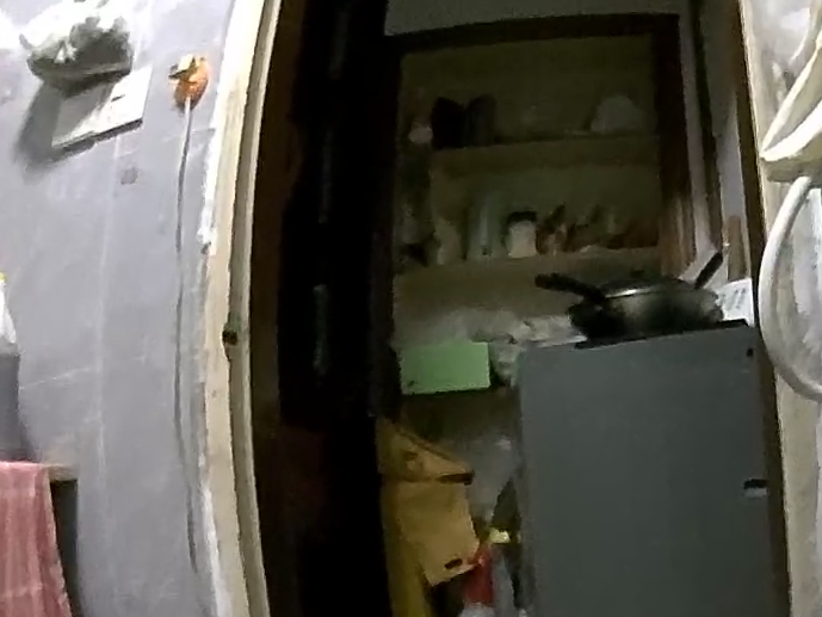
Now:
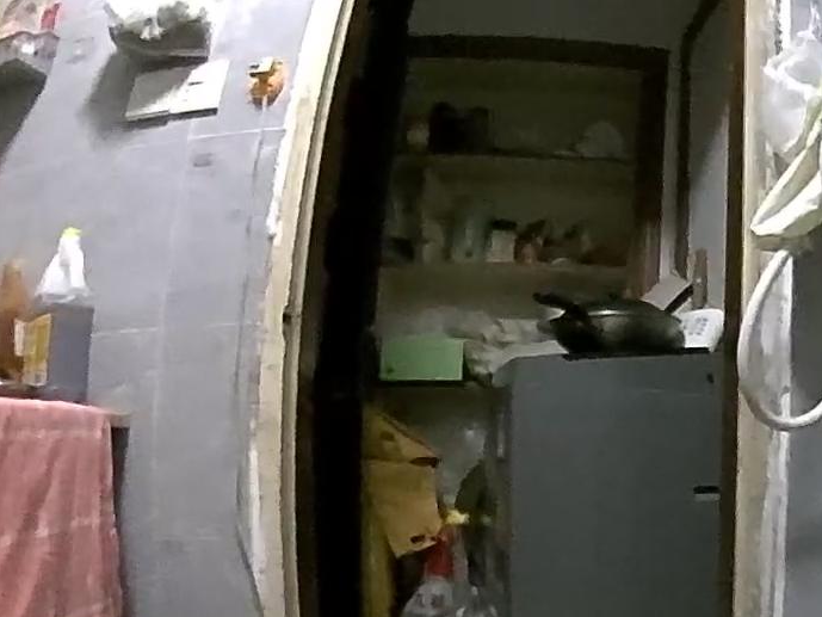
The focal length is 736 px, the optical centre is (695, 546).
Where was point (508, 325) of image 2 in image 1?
[538, 323]
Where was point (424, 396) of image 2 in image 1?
[454, 408]
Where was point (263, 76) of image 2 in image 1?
[184, 76]
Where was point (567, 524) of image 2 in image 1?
[597, 536]
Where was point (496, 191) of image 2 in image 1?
[510, 181]
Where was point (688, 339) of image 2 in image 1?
[726, 313]
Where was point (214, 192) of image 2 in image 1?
[141, 208]
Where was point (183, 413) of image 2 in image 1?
[128, 456]
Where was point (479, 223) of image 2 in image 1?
[494, 218]
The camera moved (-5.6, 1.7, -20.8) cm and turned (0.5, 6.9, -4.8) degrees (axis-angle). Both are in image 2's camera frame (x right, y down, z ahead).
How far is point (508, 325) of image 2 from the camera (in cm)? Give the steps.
Same point in image 1: (538, 323)
Lens distortion: too large to triangulate
Depth ≈ 213.8 cm
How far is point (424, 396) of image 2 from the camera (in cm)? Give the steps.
Same point in image 1: (454, 408)
Lens distortion: too large to triangulate
Depth ≈ 200.3 cm
